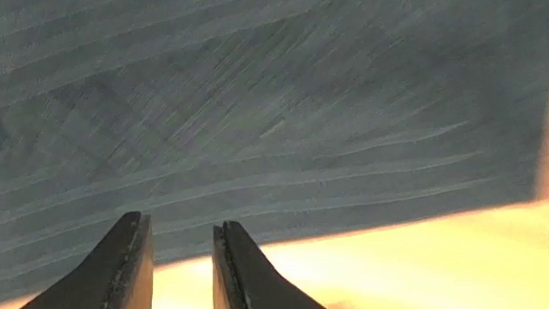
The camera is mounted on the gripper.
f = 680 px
If I'm looking through this camera, how far away is pixel x=263, y=198? A rough figure will do. -> 27 centimetres
Estimate the distance from the camera to pixel x=172, y=78. A rough figure will do. -> 25 centimetres
Depth to pixel x=114, y=64, please. A rough figure will do. -> 24 centimetres
